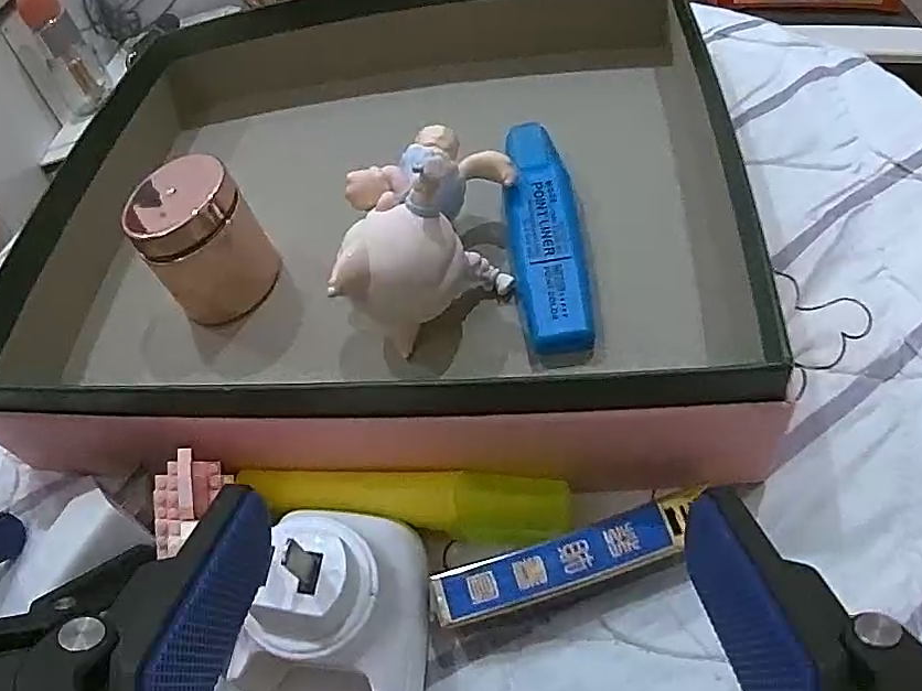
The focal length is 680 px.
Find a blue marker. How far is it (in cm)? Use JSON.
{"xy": [544, 236], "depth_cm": 23.7}
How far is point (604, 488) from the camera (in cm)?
19.0
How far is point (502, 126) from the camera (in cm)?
30.2
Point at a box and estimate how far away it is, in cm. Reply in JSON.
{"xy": [78, 365], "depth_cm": 26.7}
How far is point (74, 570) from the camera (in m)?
0.178
